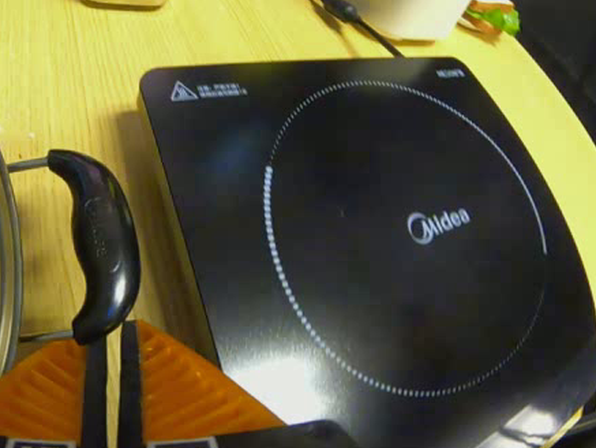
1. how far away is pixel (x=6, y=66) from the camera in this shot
8.5 inches
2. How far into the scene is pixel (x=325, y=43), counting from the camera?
13.7 inches
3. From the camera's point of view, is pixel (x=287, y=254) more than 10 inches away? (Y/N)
N
